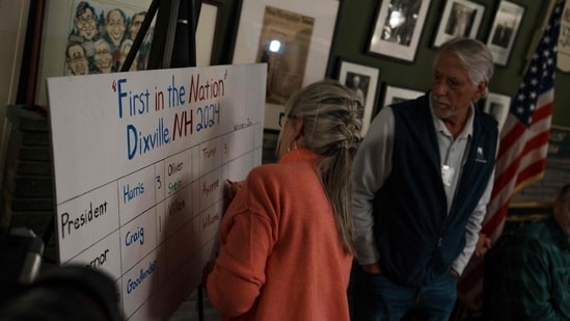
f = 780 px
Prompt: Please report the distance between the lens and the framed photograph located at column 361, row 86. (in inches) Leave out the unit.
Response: 142.4

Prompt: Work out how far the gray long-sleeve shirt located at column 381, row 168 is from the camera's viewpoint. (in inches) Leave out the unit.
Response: 115.6

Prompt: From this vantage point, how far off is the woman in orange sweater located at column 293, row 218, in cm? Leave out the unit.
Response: 226.5

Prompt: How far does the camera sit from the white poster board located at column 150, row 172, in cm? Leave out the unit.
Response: 211.8

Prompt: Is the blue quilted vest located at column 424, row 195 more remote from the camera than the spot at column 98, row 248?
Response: yes

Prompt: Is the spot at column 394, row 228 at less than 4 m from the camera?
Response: yes

